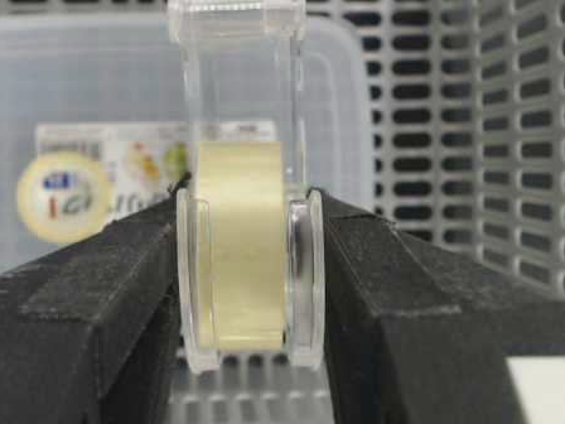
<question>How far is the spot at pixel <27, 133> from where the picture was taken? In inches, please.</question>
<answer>approximately 15.0 in</answer>
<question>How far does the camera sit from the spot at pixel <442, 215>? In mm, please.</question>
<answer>approximately 489 mm</answer>
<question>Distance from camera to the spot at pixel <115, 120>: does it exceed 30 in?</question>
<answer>no</answer>
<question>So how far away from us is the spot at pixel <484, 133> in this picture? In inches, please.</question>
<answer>approximately 17.9 in</answer>
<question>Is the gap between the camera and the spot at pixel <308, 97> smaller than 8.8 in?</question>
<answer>no</answer>
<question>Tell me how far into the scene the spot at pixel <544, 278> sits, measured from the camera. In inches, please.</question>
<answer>approximately 16.4 in</answer>
